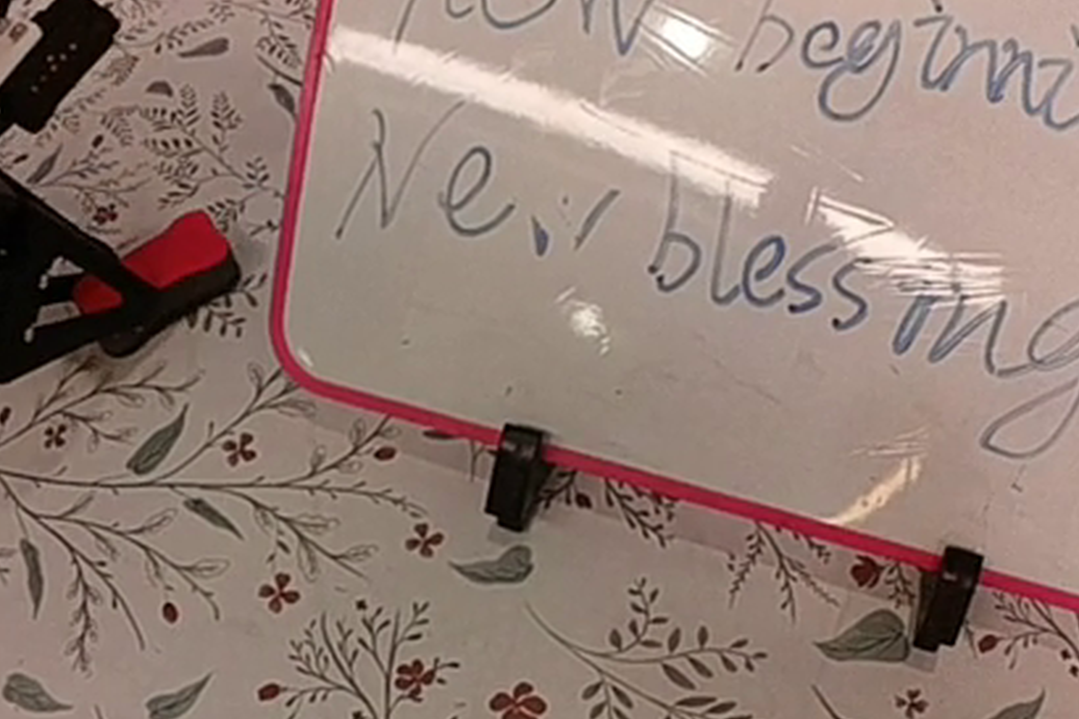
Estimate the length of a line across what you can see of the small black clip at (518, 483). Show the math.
Actual span: about 3.5 cm
Endpoints: (509, 530), (529, 427)
Span in the image = sqrt((529 - 509)^2 + (530 - 427)^2) = 105 px
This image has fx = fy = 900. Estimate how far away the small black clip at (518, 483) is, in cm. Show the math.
Depth = focal length * actual span / span in the image = 900 * 3.5 / 105 = 30.0 cm
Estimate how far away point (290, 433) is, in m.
0.339
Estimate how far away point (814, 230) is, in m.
0.253
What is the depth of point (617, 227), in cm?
27.3
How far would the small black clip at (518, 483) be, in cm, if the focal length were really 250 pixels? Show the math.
Depth = focal length * actual span / span in the image = 250 * 3.5 / 105 = 8.3 cm
